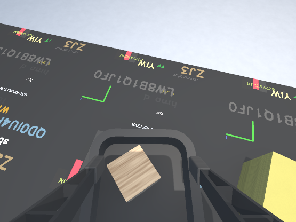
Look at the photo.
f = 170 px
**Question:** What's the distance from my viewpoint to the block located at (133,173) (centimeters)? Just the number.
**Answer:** 13.0

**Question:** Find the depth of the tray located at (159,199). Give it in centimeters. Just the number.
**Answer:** 15.0

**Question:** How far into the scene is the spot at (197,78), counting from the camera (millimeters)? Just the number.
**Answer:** 223

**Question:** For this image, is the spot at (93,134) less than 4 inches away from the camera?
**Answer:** no

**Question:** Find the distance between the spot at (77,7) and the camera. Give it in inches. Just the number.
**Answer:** 62.4

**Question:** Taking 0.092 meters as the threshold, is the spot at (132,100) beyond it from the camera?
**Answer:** yes

